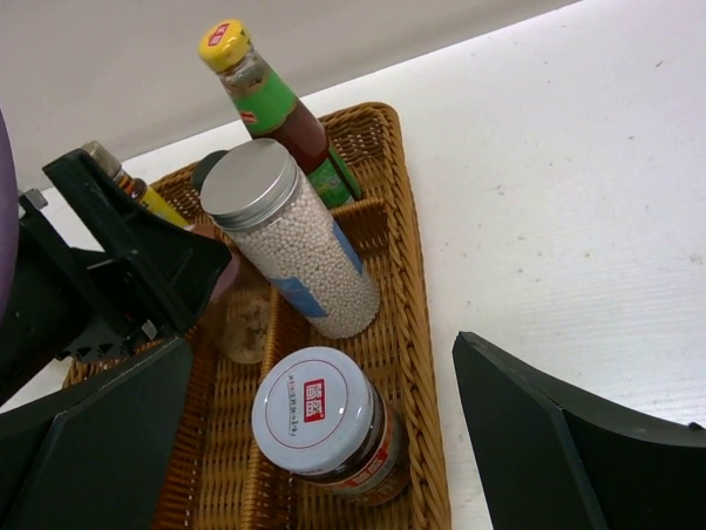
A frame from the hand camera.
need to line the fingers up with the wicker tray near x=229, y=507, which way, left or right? left
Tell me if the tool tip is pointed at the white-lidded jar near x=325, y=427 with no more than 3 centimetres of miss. no
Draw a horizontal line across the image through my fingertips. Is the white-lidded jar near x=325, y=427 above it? no
